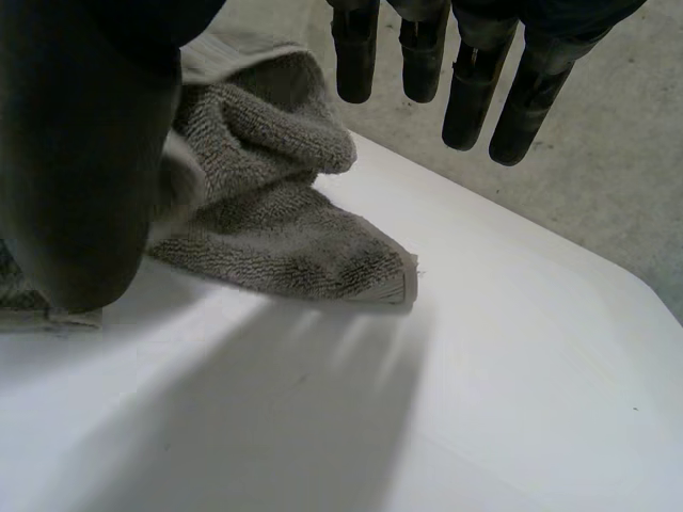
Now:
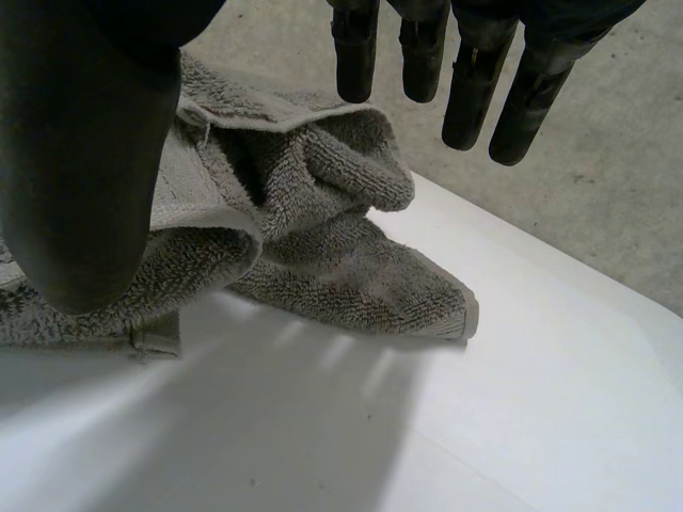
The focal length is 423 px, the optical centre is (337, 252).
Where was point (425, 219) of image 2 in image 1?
[384, 189]
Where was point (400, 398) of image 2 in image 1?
[335, 360]
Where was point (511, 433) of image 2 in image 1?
[449, 389]
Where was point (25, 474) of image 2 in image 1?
out of view
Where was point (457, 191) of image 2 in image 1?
[420, 161]
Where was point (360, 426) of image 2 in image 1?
[289, 388]
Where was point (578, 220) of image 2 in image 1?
[539, 186]
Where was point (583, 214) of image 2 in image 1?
[543, 180]
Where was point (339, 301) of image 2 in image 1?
[274, 268]
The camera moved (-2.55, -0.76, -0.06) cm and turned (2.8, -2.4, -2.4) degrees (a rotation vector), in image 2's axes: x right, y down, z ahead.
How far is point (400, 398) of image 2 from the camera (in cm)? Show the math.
In image 1: (335, 360)
Lens distortion: small
Without the rotation = (335, 360) rotated by (-2.8, 2.4, 2.4) degrees = (348, 383)
Parallax in x = 348 − 400 = -52 px
Pixels from centre = 348 − 337 = 11 px
Depth = (focal length × move right − pixels from centre × move ahead) / parallax = (423 × (-2.55) − 11 × (-0.06)) / (-52) = (-1078.65 − (-0.66)) / (-52) = -1077.99 / (-52) = 20.7 cm
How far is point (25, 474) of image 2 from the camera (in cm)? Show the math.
In image 1: out of view, so can't triangulate
Estimated depth ≈ 11.8 cm
